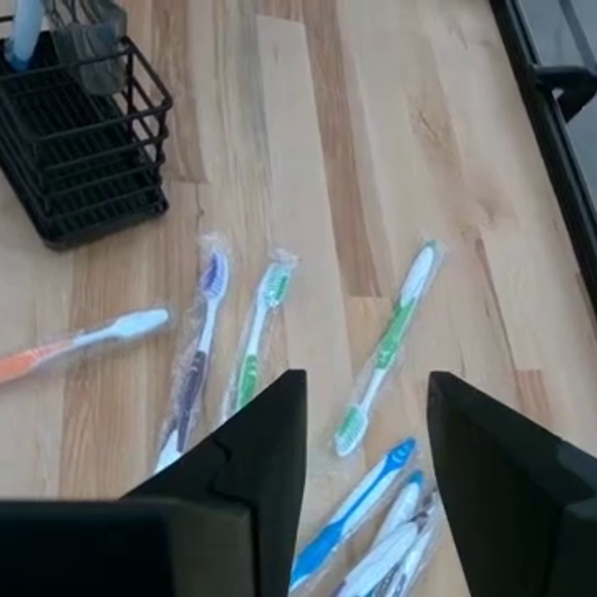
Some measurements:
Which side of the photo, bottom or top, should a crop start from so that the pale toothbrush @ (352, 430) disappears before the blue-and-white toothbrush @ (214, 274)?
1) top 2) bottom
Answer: 2) bottom
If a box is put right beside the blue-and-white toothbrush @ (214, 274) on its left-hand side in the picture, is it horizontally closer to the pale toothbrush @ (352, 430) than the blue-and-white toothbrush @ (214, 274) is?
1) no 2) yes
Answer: 1) no
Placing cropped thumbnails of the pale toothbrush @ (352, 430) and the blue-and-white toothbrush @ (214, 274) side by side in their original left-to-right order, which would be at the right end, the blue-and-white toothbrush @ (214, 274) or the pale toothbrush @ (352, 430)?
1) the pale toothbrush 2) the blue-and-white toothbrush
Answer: 1) the pale toothbrush
